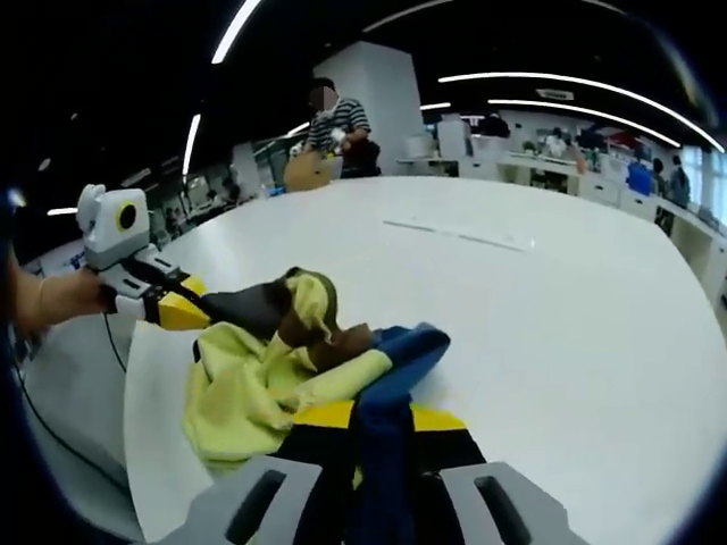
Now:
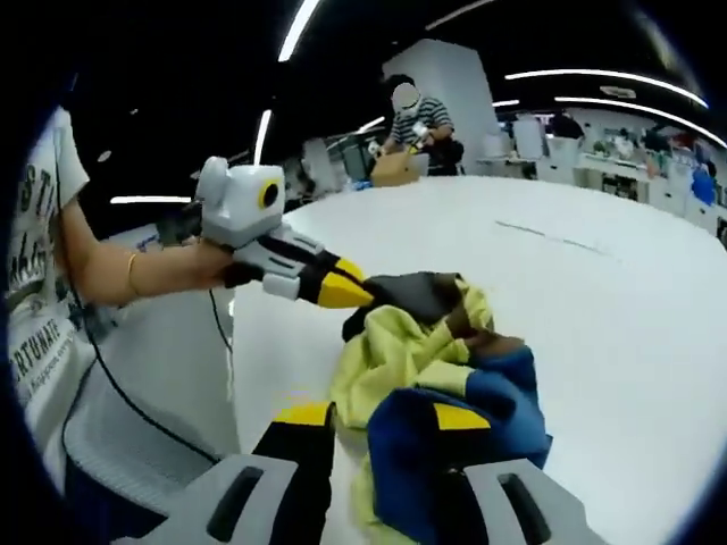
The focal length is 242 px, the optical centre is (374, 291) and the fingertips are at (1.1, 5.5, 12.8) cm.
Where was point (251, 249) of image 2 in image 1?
[112, 271]
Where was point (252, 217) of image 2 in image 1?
[113, 239]
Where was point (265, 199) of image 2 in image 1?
[121, 221]
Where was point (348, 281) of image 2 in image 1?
[186, 299]
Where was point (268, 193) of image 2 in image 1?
[125, 215]
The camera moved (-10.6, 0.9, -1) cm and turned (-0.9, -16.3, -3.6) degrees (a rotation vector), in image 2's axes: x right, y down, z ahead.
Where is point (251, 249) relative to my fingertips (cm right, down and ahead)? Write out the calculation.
Same point in image 1: (112, 271)
Lens distortion: too large to triangulate
Depth by eye: about 19.9 cm
Right of the camera: about -11.3 cm
Down from the camera: about -3.9 cm
Offset = (right, down, depth) - fingertips = (-11.3, -3.9, 19.9) - (1.1, 5.5, 12.8) = (-12.4, -9.4, 7.1) cm
Would the fingertips close on that exact spot? no
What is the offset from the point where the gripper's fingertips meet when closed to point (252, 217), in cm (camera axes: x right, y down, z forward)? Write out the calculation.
Same point in image 1: (113, 239)
Lens distortion: too large to triangulate
Depth by eye: about 18.5 cm
Right of the camera: about -10.7 cm
Down from the camera: about -6.5 cm
Offset = (right, down, depth) - fingertips = (-10.7, -6.5, 18.5) - (1.1, 5.5, 12.8) = (-11.8, -12.0, 5.7) cm
Would the fingertips close on that exact spot? no
